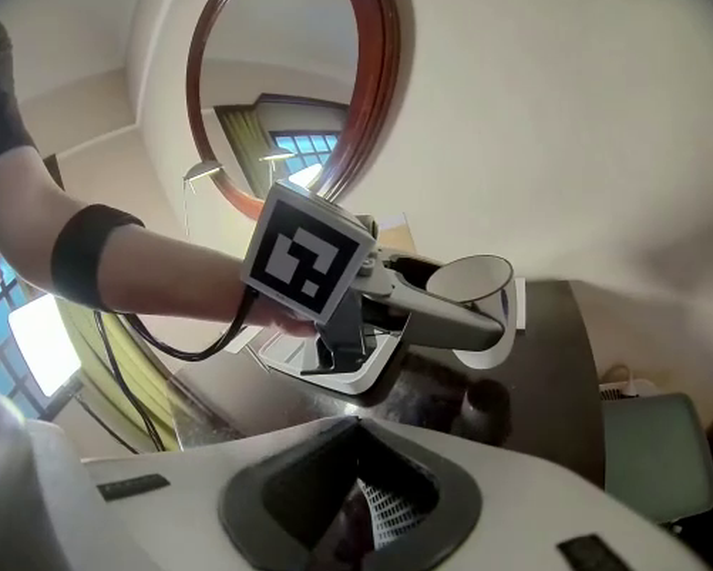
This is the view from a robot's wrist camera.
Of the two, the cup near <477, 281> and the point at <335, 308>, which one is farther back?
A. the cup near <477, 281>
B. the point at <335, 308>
A

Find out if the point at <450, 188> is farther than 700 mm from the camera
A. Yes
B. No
B

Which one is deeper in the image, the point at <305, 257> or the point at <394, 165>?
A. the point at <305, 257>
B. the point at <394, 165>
B

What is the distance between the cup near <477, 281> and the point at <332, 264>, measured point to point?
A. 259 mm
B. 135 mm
B

